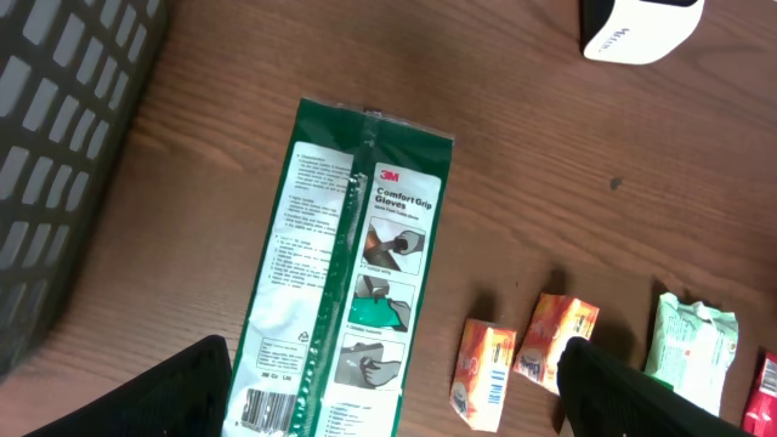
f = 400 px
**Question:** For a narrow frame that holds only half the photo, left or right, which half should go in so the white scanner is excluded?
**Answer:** left

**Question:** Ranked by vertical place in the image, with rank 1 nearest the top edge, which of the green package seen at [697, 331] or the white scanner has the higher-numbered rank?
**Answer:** the green package

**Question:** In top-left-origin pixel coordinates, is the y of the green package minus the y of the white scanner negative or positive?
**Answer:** positive

